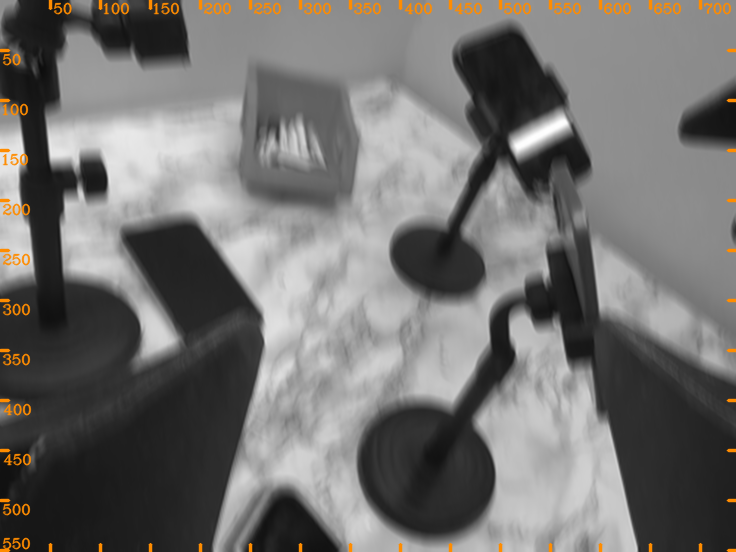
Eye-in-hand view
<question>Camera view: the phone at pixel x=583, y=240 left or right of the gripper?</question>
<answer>Right</answer>
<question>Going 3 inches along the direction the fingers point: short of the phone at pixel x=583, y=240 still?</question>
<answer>Yes</answer>
